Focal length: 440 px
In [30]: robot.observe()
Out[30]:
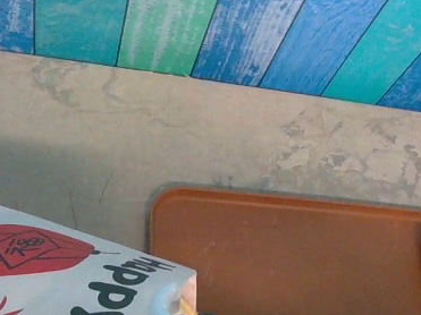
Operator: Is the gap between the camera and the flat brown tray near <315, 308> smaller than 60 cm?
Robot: yes
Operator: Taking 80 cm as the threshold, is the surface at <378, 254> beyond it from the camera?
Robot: no
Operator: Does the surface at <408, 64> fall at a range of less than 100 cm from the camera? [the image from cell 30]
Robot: yes
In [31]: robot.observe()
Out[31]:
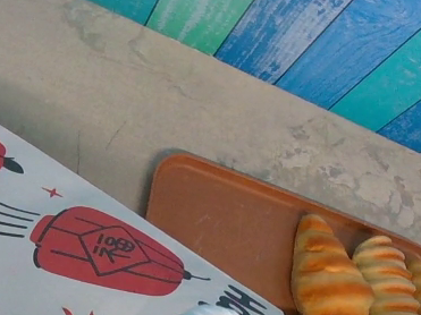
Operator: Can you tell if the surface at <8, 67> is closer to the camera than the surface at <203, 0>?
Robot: yes
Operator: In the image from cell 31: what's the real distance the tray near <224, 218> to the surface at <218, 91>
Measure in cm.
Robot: ~16.7 cm
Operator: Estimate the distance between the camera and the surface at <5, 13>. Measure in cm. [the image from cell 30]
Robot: ~46.8 cm
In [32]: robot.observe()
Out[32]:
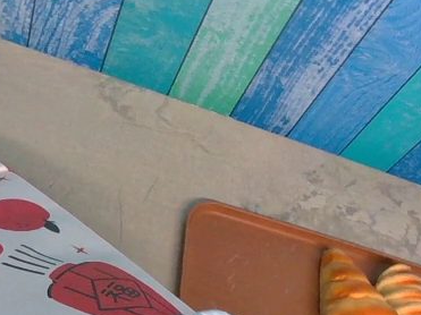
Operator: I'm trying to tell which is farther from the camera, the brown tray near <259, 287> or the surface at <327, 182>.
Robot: the surface at <327, 182>
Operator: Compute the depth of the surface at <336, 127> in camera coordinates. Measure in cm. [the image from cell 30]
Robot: ~57.5 cm
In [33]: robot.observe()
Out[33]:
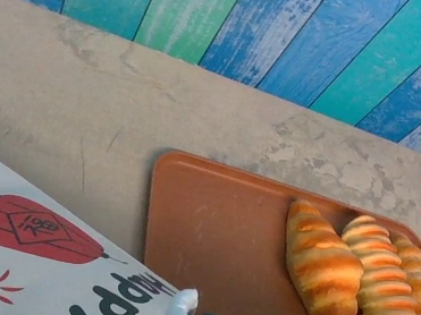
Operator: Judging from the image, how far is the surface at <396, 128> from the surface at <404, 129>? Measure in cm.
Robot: ~1.5 cm
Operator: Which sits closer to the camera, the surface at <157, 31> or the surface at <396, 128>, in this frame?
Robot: the surface at <157, 31>
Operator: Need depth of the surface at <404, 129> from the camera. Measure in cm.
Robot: ~74.2 cm
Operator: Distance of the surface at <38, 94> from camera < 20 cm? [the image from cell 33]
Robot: no
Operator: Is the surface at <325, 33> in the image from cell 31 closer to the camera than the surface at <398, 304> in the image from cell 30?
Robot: no
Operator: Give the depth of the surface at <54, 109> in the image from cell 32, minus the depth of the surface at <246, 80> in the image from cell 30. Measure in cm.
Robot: -10.0 cm
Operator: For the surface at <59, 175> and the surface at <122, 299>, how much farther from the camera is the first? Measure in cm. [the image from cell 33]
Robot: ~17.5 cm
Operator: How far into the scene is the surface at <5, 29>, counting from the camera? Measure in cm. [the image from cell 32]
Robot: ~54.2 cm
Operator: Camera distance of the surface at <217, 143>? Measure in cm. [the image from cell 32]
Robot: ~57.1 cm
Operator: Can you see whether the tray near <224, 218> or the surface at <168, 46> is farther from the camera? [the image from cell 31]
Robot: the surface at <168, 46>
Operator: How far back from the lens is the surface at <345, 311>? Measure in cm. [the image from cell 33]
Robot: ~42.7 cm
